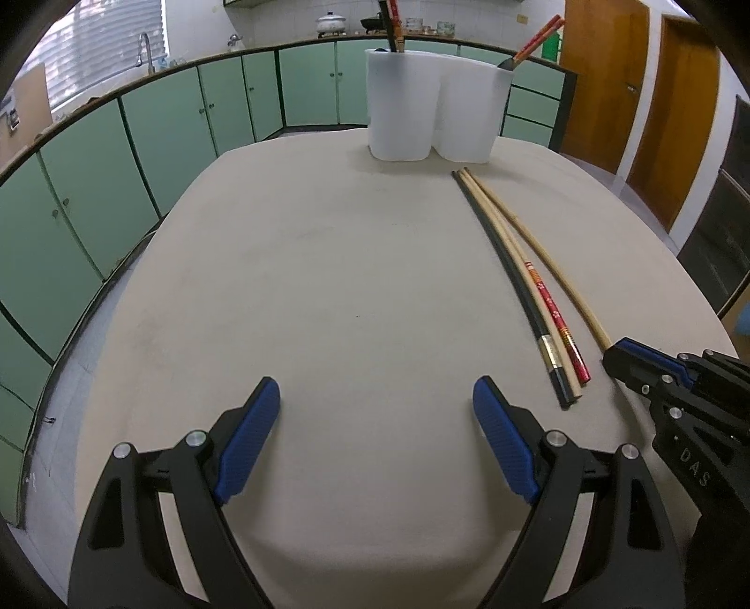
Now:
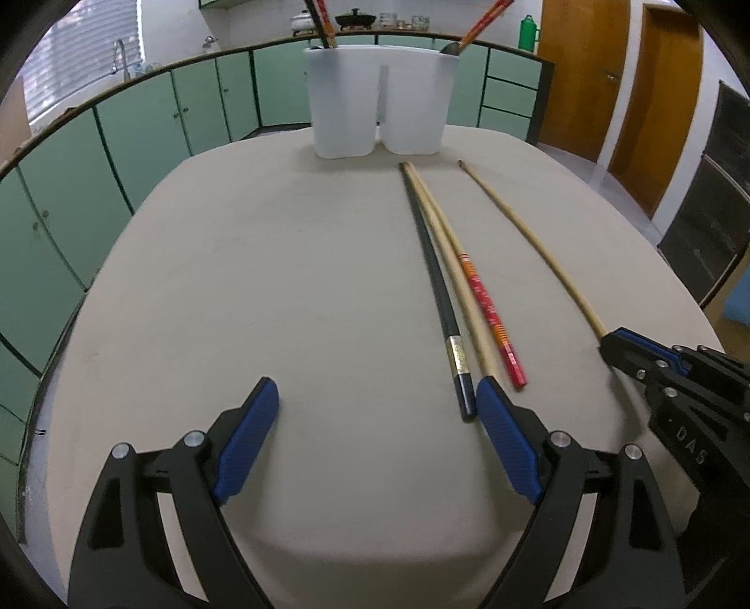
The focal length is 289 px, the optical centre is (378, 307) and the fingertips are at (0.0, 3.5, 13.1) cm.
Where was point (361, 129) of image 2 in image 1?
[420, 134]
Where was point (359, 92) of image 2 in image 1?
[420, 98]
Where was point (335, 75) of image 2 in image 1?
[400, 79]
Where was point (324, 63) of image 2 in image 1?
[390, 66]
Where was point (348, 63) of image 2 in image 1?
[413, 68]
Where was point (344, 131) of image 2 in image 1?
[404, 135]
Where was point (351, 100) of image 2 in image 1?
[413, 105]
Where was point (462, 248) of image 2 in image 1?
[526, 257]
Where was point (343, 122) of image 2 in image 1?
[403, 126]
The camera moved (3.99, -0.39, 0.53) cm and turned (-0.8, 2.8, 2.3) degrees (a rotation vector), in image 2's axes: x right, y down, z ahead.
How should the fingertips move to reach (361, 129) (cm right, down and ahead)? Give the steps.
Same point in image 1: (420, 134)
Lens distortion: too large to triangulate
Estimated depth ≈ 25.2 cm
Right of the camera ≈ -1.7 cm
Down from the camera ≈ -18.1 cm
From the fingertips = (right, down, depth) - fingertips = (-1.7, -18.1, 25.2) - (0.0, 3.5, 13.1) = (-1.7, -21.6, 12.1) cm
Between the fingers? no
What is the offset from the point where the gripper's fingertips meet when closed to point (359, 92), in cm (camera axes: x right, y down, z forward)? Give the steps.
Same point in image 1: (420, 98)
Lens distortion: too large to triangulate
Estimated depth ≈ 21.5 cm
Right of the camera ≈ -1.8 cm
Down from the camera ≈ -20.1 cm
From the fingertips = (right, down, depth) - fingertips = (-1.8, -20.1, 21.5) - (0.0, 3.5, 13.1) = (-1.8, -23.6, 8.4) cm
Between the fingers? no
